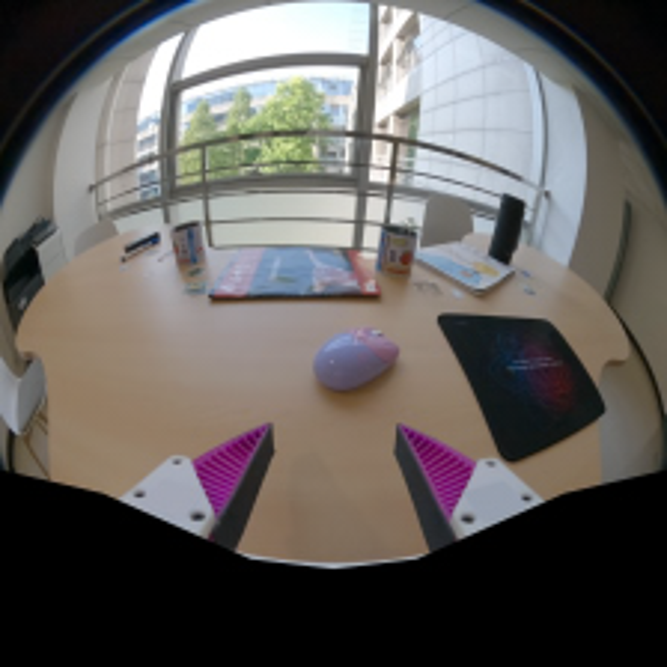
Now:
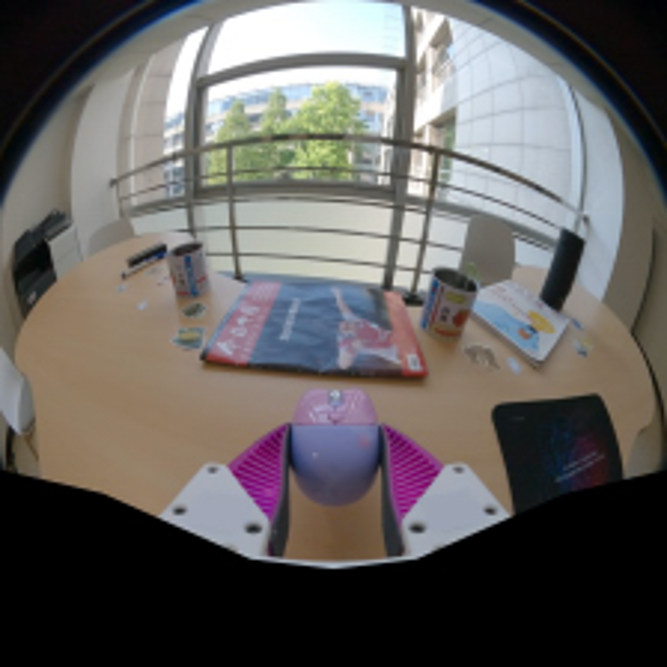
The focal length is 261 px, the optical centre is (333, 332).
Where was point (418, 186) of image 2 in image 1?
[382, 173]
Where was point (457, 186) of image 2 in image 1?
[419, 171]
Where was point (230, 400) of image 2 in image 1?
[236, 318]
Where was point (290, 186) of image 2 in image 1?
[258, 180]
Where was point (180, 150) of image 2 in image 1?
[153, 153]
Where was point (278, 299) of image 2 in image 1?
[264, 257]
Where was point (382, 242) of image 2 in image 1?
[347, 227]
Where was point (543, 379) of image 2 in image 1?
[486, 304]
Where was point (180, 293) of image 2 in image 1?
[182, 261]
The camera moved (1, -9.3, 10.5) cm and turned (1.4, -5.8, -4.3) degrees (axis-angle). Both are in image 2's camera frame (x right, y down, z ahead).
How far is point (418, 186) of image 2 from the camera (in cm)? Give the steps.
In image 1: (382, 173)
Lens distortion: too large to triangulate
Depth ≈ 138.2 cm
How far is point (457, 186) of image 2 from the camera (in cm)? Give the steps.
In image 1: (419, 171)
Lens distortion: too large to triangulate
Depth ≈ 133.9 cm
